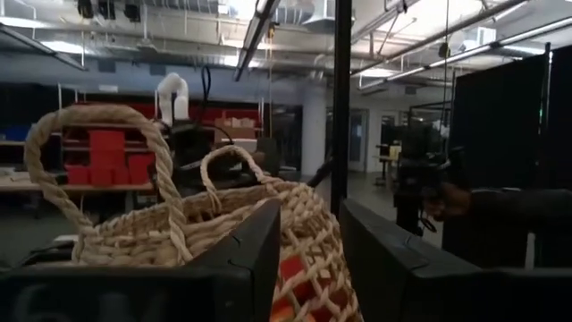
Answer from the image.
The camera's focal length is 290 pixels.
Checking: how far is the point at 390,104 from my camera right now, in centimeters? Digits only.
488.9
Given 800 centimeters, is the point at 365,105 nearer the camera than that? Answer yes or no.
yes
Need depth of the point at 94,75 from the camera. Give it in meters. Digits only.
4.383
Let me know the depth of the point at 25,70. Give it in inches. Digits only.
160.7
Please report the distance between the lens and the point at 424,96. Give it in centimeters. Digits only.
490.0
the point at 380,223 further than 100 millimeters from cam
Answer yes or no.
no
